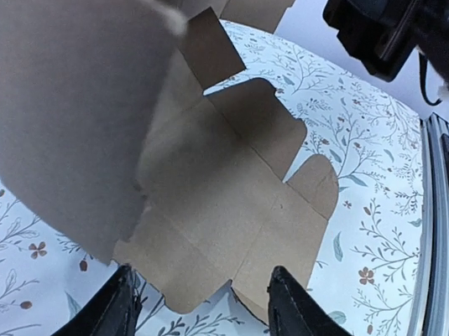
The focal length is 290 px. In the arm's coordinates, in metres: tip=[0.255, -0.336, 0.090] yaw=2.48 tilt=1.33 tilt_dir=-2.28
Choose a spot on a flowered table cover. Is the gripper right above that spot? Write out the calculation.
Flowered table cover: pixel (13, 279)
Going straight down, the gripper lands at: (173, 331)
Gap right in the image ~ -0.112 m
Gap up in the image ~ 0.013 m
Image right, in the arm's axes = (cos(yaw), sin(yaw)) = (cos(2.48), sin(2.48)) = (-0.789, 0.614)
Image up, in the arm's axes = (-sin(yaw), cos(yaw)) = (-0.614, -0.789)
Move = gap right * image right + gap up * image up = -0.112 * (-0.789, 0.614) + 0.013 * (-0.614, -0.789) = (0.080, -0.079) m
New position = tip + move = (0.255, -0.336) + (0.080, -0.079) = (0.335, -0.415) m
Distance to move = sqrt(0.080**2 + (-0.079)**2) = 0.112 m
Lined up (within 0.02 m)? 0.112 >= 0.02, so no
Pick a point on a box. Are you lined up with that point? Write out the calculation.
Box: pixel (205, 208)
Going straight down, the gripper lands at: (173, 331)
Gap right in the image ~ 0.015 m
Gap up in the image ~ 0.084 m
Image right, in the arm's axes = (cos(yaw), sin(yaw)) = (cos(2.48), sin(2.48)) = (-0.789, 0.614)
Image up, in the arm's axes = (-sin(yaw), cos(yaw)) = (-0.614, -0.789)
Move = gap right * image right + gap up * image up = 0.015 * (-0.789, 0.614) + 0.084 * (-0.614, -0.789) = (-0.063, -0.057) m
New position = tip + move = (0.255, -0.336) + (-0.063, -0.057) = (0.192, -0.393) m
Distance to move = sqrt((-0.063)**2 + (-0.057)**2) = 0.085 m
Lined up (within 0.02 m)? 0.085 >= 0.02, so no
